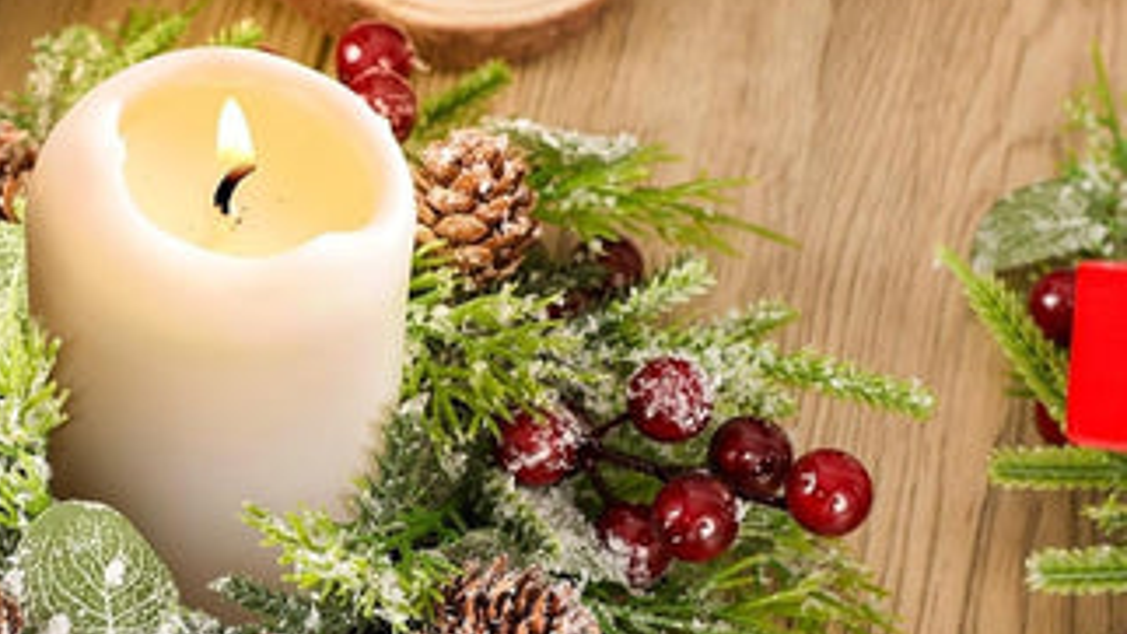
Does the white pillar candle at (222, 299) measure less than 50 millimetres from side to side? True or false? False.
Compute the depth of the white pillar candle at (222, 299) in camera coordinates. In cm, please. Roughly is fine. Roughly 62 centimetres.
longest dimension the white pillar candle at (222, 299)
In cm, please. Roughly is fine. Roughly 10 centimetres.
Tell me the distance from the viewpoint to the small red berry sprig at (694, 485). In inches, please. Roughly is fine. Roughly 26 inches.
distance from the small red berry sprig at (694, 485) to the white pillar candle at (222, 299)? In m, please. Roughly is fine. Roughly 0.11 metres.
